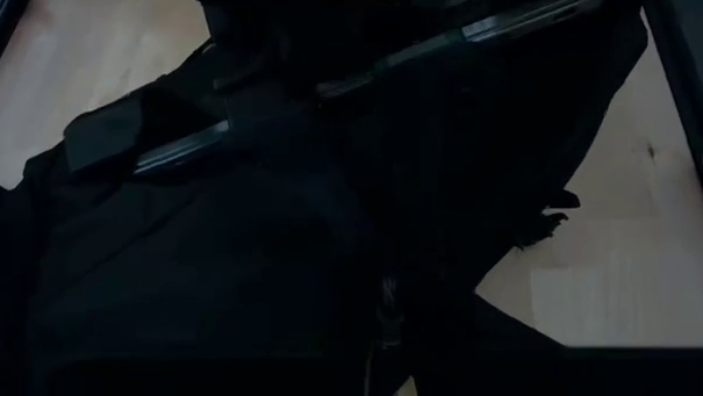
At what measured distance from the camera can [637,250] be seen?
0.828 ft

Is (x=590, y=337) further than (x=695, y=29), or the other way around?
(x=695, y=29)

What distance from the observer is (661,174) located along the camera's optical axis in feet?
0.880

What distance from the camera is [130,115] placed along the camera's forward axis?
0.391 ft

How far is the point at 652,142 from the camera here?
279 mm

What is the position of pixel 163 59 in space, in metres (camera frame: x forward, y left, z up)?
(0.423, 0.214, 0.157)

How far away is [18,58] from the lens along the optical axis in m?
0.481

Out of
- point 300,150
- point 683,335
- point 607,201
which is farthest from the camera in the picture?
point 607,201

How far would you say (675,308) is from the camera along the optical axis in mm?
236

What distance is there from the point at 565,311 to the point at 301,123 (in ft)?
0.751

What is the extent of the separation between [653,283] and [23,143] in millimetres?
601

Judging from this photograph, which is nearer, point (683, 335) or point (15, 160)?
point (683, 335)

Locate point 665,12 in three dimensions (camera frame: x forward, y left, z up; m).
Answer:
(0.320, -0.266, 0.158)

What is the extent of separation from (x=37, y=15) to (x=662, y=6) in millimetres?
730

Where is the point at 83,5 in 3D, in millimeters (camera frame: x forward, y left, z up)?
(500, 362, 260)

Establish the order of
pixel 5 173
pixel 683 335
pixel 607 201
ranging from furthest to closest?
pixel 5 173 → pixel 607 201 → pixel 683 335

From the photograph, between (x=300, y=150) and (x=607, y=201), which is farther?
(x=607, y=201)

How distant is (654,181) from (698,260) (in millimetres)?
58

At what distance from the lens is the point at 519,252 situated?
26.8 centimetres

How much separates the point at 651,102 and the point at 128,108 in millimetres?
351

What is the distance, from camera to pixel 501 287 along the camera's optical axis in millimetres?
261

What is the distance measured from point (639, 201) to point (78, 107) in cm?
54.6

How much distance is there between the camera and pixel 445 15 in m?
0.113
